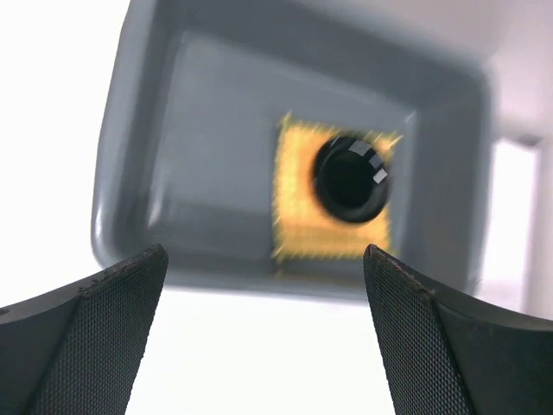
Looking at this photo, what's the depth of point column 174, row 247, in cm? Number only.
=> 48
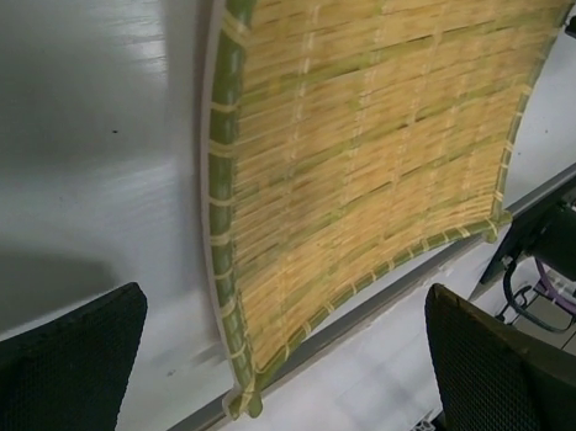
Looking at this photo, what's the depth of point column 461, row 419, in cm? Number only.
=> 11
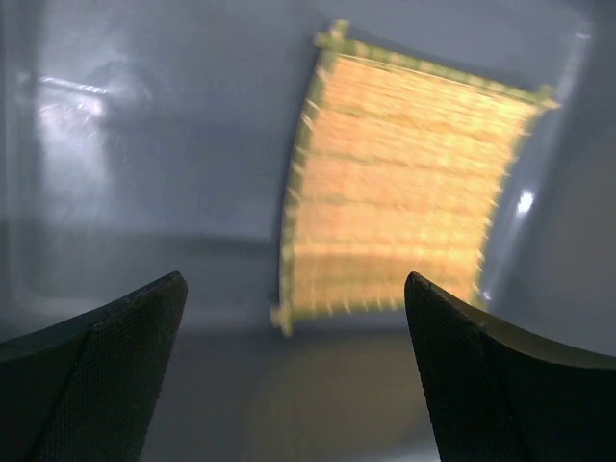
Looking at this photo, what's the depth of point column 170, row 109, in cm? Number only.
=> 24
